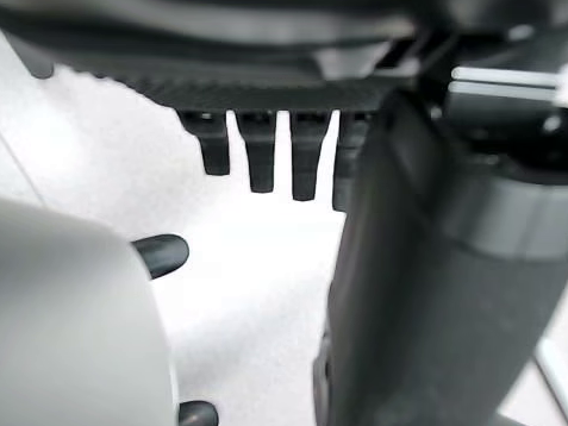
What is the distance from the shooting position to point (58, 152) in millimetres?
528

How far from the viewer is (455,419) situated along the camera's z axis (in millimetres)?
67

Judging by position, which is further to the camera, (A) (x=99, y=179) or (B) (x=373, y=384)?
(A) (x=99, y=179)

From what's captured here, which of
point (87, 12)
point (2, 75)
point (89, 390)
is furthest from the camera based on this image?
point (2, 75)

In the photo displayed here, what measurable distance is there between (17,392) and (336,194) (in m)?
0.137

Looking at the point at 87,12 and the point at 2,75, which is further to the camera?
the point at 2,75

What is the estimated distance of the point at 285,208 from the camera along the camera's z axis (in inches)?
24.85

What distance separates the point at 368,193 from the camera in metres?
0.061

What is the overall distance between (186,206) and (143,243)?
88 millimetres

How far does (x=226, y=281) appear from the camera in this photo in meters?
0.584

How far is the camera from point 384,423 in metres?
0.068

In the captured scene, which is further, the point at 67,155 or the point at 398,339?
the point at 67,155

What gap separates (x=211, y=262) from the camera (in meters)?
0.580

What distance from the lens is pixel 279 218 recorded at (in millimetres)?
626

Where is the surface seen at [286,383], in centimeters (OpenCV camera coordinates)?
(0.4, 28.2, 59.4)

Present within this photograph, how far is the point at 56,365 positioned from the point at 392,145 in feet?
0.450

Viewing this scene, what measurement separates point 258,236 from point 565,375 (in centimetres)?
68.7

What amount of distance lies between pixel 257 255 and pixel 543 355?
61.5 cm

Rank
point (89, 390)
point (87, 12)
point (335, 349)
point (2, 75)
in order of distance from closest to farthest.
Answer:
point (87, 12), point (335, 349), point (89, 390), point (2, 75)

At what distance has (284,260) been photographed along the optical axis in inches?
24.38

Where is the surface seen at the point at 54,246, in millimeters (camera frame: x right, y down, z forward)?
(-100, 15, 156)

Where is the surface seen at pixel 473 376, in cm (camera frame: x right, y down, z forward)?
(3.2, 2.7, 6.1)
